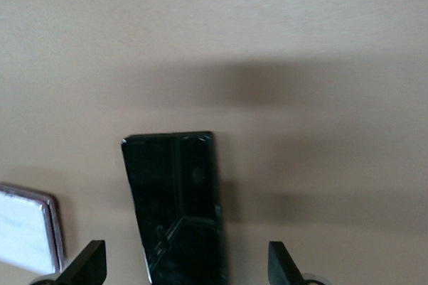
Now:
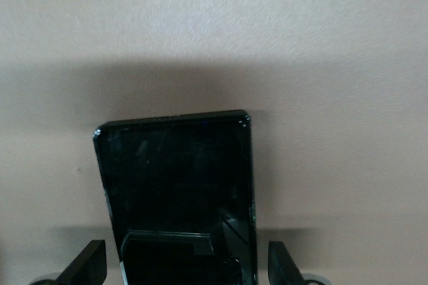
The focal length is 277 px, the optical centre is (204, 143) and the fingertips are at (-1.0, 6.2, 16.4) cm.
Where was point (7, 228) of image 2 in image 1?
[76, 191]
